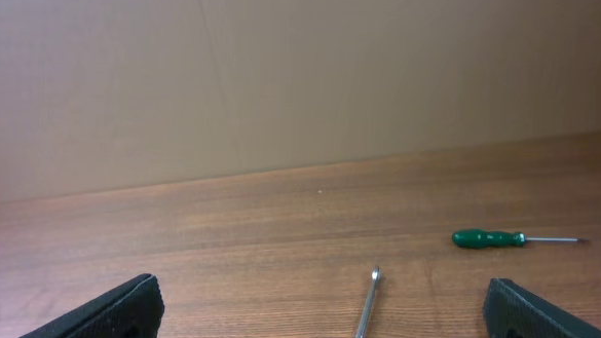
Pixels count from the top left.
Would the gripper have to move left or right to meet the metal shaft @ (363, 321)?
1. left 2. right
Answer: 2
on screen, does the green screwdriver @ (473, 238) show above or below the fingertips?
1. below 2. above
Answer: 2
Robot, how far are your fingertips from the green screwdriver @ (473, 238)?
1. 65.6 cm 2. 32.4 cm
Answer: 2
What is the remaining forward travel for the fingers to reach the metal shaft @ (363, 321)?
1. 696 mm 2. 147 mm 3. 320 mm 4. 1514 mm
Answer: 2
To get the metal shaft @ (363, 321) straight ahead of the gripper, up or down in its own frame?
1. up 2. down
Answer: 2
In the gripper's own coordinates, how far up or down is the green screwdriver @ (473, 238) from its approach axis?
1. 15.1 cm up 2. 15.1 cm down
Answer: 2
